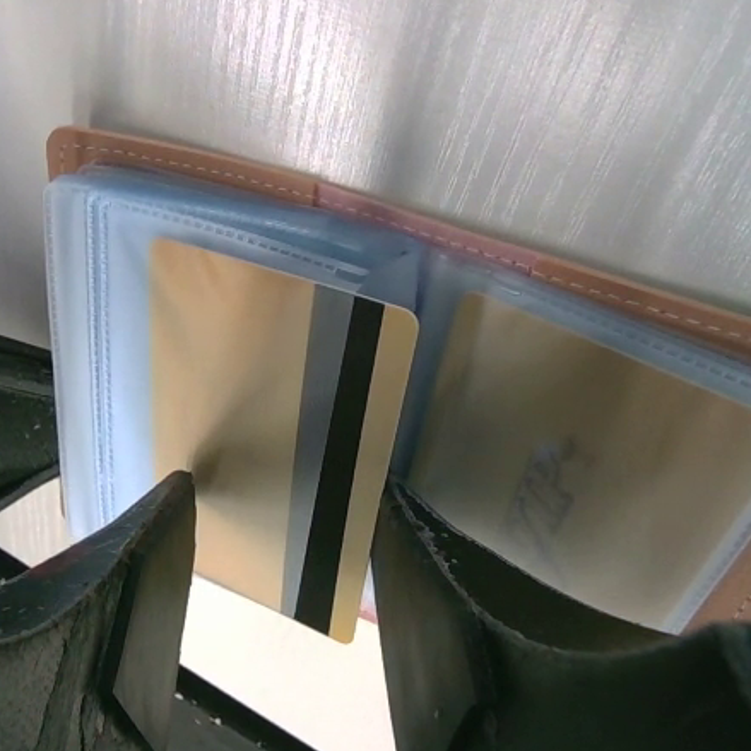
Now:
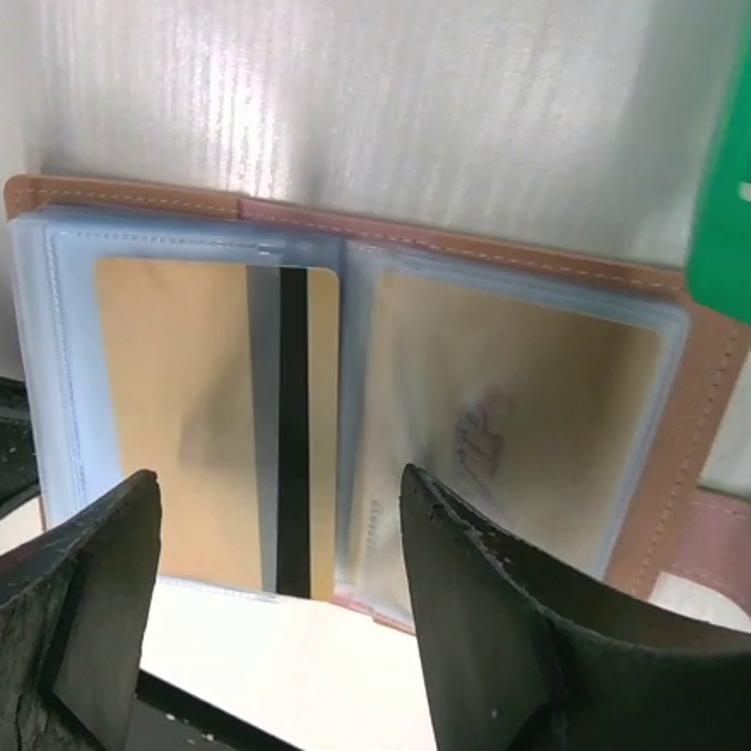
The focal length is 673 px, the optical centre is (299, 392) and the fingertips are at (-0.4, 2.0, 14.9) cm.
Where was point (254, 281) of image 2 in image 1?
[322, 295]
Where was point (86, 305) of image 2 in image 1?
[127, 286]
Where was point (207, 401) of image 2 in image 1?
[254, 409]
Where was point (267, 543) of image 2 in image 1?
[293, 564]
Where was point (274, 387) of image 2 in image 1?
[329, 405]
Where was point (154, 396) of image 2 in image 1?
[197, 395]
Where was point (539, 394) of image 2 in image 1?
[631, 455]
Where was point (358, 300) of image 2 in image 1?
[434, 322]
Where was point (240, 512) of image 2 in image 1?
[276, 525]
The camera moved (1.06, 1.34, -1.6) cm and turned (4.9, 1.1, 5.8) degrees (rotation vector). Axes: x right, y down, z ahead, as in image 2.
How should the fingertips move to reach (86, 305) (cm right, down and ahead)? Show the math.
In image 1: (127, 286)
Lens distortion: small
With the camera's turn undone = (127, 286) rotated by (-4.9, -1.1, -5.8) degrees = (108, 362)
Disparity in y = 362 − 305 = 57 px
Pixels from centre = 362 − 392 = -30 px
Depth = (focal length × move down − pixels from centre × move ahead) / disparity = (673 × 1.34 − (-30) × (-1.6)) / 57 = (901.82 − 48) / 57 = 853.82 / 57 = 15.0 cm
Right of the camera = (x − centre x) × depth / focal length = (86 − 299) × 15.0 / 673 = -4.7 cm
Down from the camera = (y − centre y) × depth / focal length = (305 − 392) × 15.0 / 673 = -1.9 cm
From the fingertips = (right, down, depth) − fingertips = (-4.7, -1.9, 15.0) − (-0.4, 2.0, 14.9) = (-4.3, -3.9, 0.1) cm
Would the fingertips close on that exact spot? no
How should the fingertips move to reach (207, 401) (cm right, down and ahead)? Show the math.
In image 1: (254, 409)
Lens distortion: small
With the camera's turn undone = (254, 409) rotated by (-4.9, -1.1, -5.8) degrees = (246, 472)
Disparity in y = 472 − 401 = 71 px
Pixels from centre = 472 − 392 = 80 px
Depth = (focal length × move down − pixels from centre × move ahead) / disparity = (673 × 1.34 − 80 × (-1.6)) / 71 = (901.82 − (-128)) / 71 = 1029.82 / 71 = 14.5 cm
Right of the camera = (x − centre x) × depth / focal length = (207 − 299) × 14.5 / 673 = -2.0 cm
Down from the camera = (y − centre y) × depth / focal length = (401 − 392) × 14.5 / 673 = 0.2 cm
From the fingertips = (right, down, depth) − fingertips = (-2.0, 0.2, 14.5) − (-0.4, 2.0, 14.9) = (-1.6, -1.8, -0.4) cm
Would the fingertips close on that exact spot? maybe
